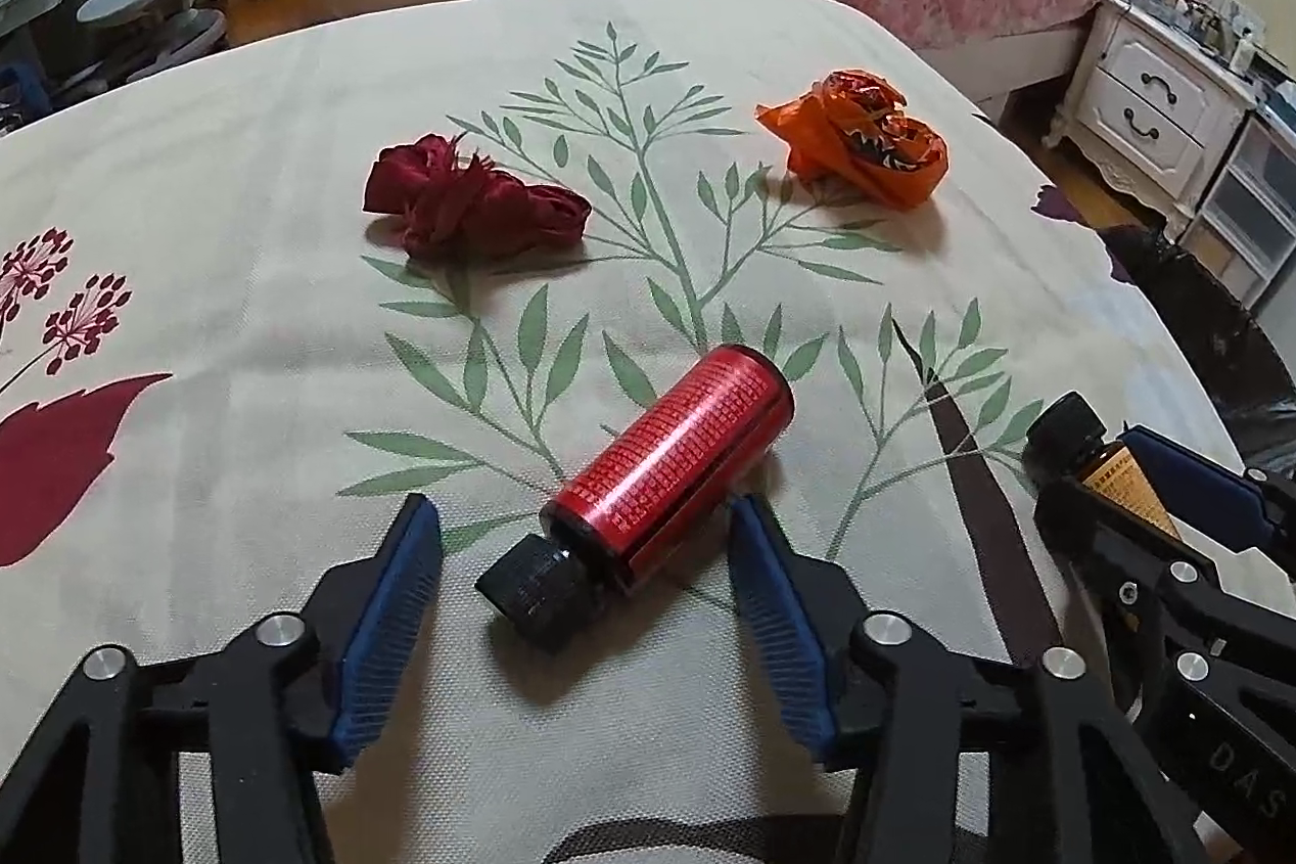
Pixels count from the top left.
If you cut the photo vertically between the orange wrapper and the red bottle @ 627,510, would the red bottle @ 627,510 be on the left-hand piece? yes
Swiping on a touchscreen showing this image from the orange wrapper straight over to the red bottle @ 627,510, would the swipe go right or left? left
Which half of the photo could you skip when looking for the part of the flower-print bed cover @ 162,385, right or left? right
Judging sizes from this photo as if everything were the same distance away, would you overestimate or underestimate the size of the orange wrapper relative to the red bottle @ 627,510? underestimate
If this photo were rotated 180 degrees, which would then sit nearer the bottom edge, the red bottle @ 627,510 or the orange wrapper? the orange wrapper
